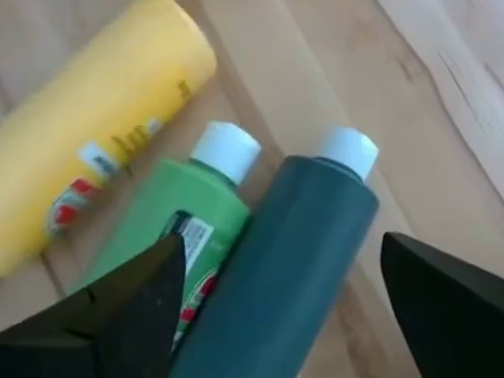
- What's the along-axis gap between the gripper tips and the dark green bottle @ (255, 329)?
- 2.9 centimetres.
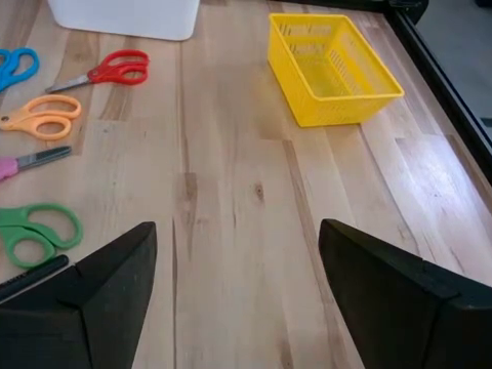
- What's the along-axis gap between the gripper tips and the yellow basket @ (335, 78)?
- 36.5 centimetres.
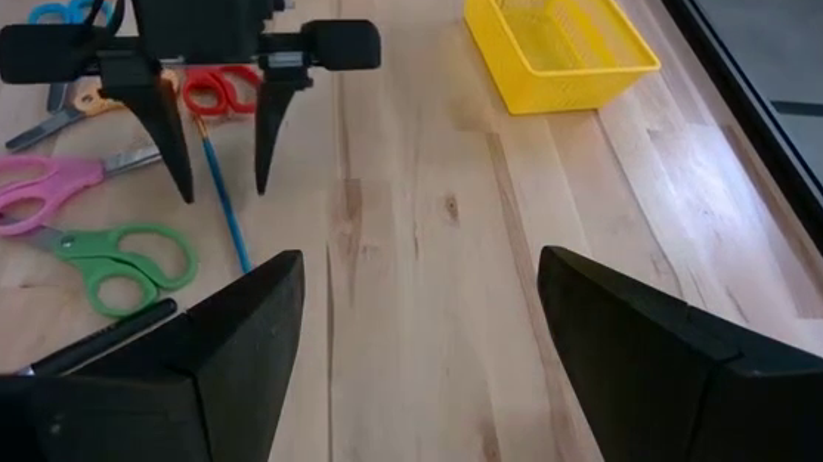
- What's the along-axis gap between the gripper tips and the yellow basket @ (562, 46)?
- 36.3 centimetres.
